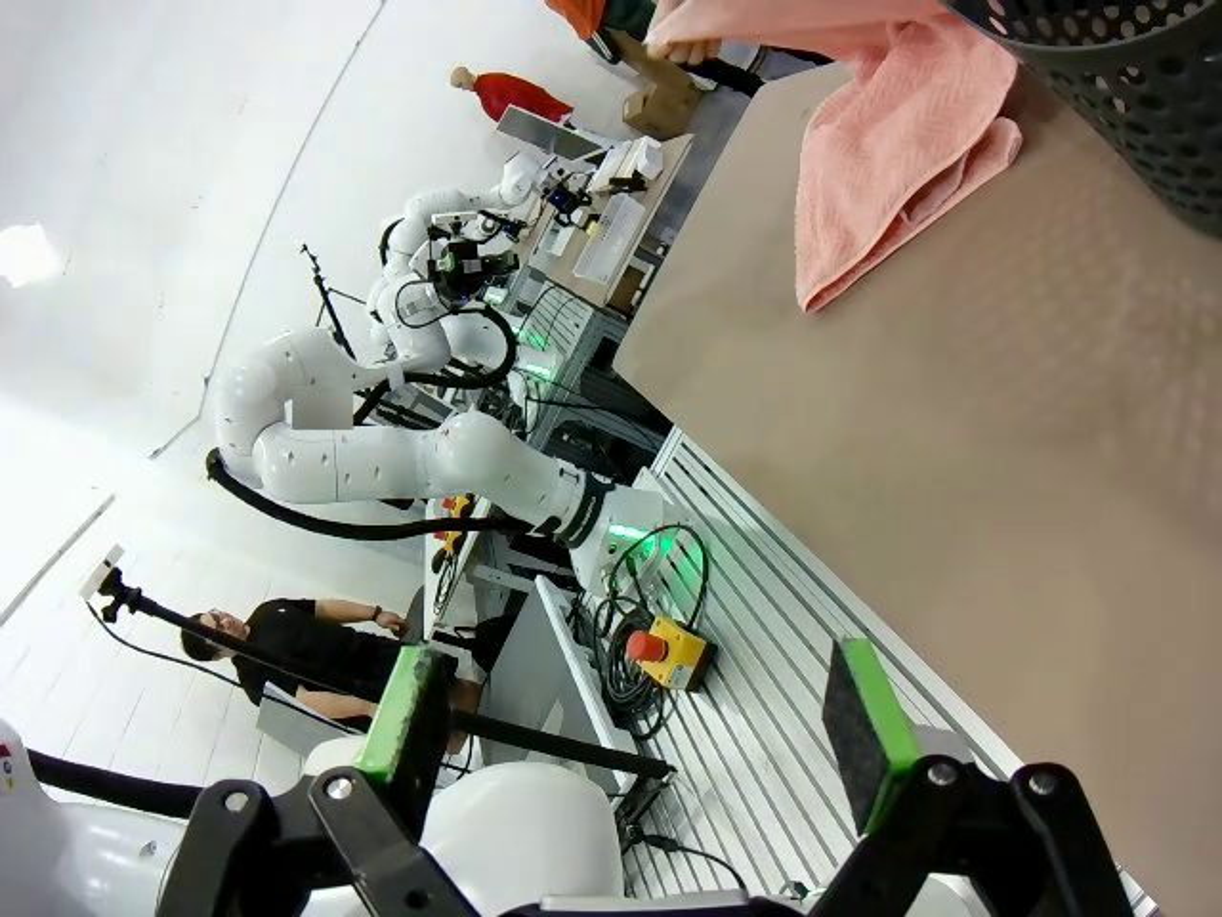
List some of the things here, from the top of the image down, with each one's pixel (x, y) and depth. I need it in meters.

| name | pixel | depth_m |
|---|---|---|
| cardboard box | [663, 113] | 3.941 |
| cardboard box | [623, 298] | 2.022 |
| computer monitor | [541, 679] | 1.207 |

